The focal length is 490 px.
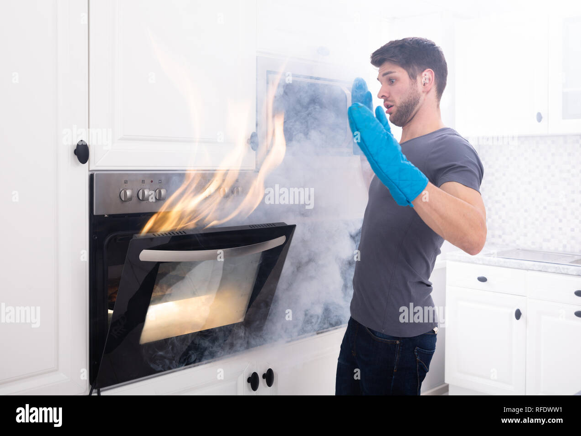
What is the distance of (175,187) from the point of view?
1.32m

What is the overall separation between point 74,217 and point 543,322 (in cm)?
191

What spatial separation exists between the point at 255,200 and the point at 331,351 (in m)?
0.61

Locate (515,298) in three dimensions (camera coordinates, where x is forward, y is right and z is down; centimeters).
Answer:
(218, 101, 36)

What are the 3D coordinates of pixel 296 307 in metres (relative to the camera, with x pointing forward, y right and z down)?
(1.64, 0.02, 0.30)

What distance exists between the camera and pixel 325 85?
1684 millimetres

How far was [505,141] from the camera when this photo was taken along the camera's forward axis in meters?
2.64

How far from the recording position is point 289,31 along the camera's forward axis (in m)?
1.58

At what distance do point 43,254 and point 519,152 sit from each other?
2365 mm

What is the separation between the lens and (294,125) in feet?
5.25

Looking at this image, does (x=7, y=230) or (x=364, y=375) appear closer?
(x=7, y=230)

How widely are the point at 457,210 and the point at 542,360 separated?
1325 millimetres

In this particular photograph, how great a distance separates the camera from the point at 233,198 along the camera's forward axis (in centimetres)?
144

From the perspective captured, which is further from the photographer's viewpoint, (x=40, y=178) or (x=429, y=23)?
(x=429, y=23)

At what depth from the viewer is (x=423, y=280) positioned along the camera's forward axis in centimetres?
136

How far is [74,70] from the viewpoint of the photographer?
1.16m

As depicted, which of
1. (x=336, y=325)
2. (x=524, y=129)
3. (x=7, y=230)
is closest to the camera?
(x=7, y=230)

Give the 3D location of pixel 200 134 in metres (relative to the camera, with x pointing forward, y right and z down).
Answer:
(1.37, -0.25, -0.24)

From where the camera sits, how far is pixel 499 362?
2231mm

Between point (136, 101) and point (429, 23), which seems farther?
point (429, 23)

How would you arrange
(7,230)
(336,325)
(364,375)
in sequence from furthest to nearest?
(336,325) > (364,375) > (7,230)

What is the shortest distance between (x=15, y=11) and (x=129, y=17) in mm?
257
